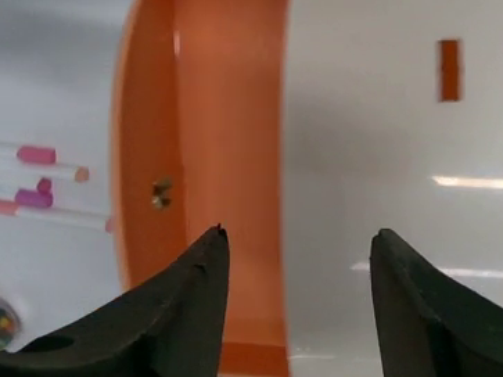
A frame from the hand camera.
the marker seen at (27,153) offset from the fingertips along pointing direction: 0.236 metres.
required lateral move for the marker seen at (27,153): Left.
